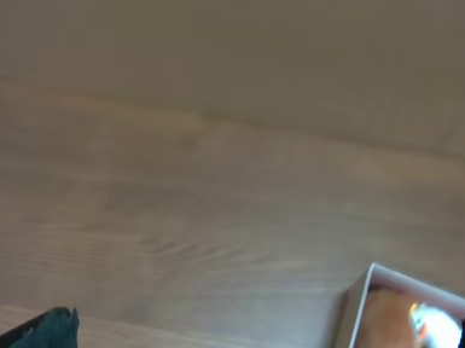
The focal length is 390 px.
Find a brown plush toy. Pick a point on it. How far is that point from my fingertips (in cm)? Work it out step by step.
Where the fingertips would meet: at (268, 328), depth ≈ 9.5 cm
Brown plush toy: at (388, 344), depth ≈ 43.1 cm
Ahead = object depth - fingertip depth = 43.1 - 9.5 = 33.6 cm
Right of the fingertips ≈ 12.9 cm
Down from the fingertips ≈ 13.7 cm
Total distance = sqrt(ahead^2 + right^2 + down^2) = sqrt(33.6^2 + 12.9^2 + 13.7^2) = 38.5 cm
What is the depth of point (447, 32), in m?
0.516
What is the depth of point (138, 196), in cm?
58.5
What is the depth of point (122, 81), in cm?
64.5
